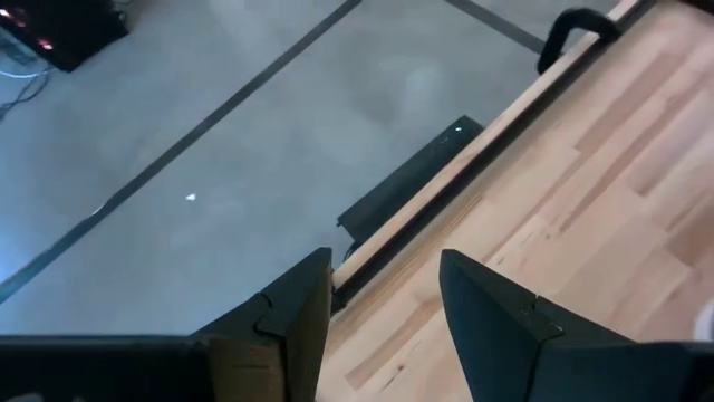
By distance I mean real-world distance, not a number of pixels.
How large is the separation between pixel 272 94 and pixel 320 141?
38.8cm

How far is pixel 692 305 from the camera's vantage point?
0.441m

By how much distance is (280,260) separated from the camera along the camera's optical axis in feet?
4.813

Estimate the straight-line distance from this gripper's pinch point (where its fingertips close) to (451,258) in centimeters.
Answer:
1.9

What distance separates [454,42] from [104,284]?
1933 millimetres

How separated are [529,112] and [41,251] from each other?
7.018 ft

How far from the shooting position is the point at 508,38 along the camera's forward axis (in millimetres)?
1661

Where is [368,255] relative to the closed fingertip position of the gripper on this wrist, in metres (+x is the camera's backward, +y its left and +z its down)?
(-0.414, -0.003, 0.054)

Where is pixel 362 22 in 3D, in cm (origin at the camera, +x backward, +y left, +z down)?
(-185.1, -1.3, -93.3)

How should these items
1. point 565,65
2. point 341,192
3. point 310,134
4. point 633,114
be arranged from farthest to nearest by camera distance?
1. point 310,134
2. point 341,192
3. point 565,65
4. point 633,114

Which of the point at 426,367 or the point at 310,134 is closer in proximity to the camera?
the point at 426,367

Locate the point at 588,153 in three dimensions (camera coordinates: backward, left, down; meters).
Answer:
(-0.533, -0.340, -0.075)

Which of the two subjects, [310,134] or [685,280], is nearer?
[685,280]

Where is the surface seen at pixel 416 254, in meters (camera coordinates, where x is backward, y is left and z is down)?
(-0.526, -0.083, 0.072)

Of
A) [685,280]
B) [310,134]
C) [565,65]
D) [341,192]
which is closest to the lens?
[685,280]

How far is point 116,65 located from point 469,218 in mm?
2349

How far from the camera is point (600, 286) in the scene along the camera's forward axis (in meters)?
0.467

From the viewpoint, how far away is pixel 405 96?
164.7 centimetres

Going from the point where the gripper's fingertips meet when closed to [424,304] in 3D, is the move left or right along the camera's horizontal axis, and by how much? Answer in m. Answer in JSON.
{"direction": "right", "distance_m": 0.080}

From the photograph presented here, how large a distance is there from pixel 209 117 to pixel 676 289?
1852 millimetres

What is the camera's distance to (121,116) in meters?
1.916

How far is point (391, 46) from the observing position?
176.5 centimetres

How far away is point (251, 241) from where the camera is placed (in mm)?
1520

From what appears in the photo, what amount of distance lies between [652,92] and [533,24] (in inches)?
53.36

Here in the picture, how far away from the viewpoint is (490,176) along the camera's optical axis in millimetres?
547

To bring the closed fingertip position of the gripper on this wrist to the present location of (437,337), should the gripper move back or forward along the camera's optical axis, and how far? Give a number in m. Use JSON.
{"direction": "forward", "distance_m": 0.371}

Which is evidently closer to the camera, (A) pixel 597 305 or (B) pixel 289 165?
(A) pixel 597 305
